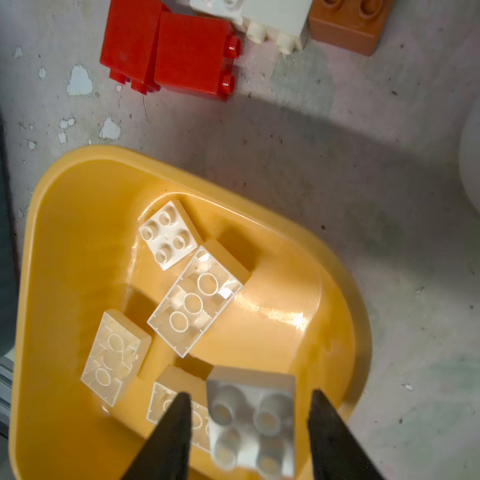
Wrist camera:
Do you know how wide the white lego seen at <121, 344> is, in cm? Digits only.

3.6

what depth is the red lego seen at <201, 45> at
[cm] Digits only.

13.9

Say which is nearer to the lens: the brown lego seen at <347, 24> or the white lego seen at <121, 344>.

brown lego

